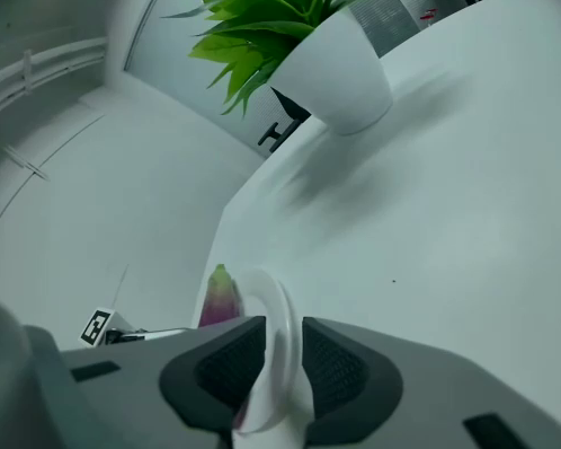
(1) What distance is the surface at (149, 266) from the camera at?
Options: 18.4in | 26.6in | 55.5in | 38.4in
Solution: 38.4in
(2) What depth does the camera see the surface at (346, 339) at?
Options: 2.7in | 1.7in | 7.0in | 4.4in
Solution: 2.7in
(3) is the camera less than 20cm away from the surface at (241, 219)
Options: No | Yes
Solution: No
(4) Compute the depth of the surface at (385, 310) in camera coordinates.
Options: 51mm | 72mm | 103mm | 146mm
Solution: 72mm
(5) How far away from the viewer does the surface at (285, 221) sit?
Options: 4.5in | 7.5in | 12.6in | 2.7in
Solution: 7.5in
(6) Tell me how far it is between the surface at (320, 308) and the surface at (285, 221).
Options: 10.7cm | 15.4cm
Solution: 10.7cm
